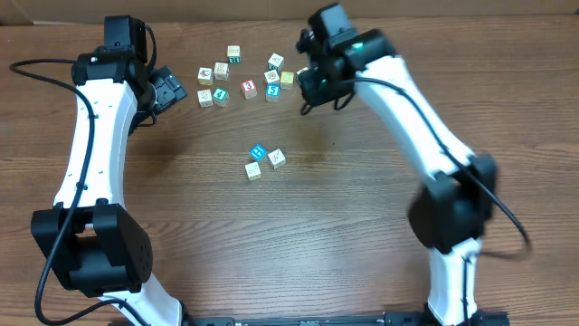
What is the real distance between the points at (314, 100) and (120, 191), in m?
0.386
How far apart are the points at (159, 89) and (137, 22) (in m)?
0.128
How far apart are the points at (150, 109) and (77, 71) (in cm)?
17.8
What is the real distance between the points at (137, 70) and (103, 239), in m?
0.237
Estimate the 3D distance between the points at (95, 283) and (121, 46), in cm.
33.3
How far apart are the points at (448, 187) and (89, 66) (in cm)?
47.4
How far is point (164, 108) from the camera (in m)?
0.732
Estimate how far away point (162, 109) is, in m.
0.729
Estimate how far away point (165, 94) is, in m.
0.725
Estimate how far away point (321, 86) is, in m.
0.729
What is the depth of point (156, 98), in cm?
70.0
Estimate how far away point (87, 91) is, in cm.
51.5
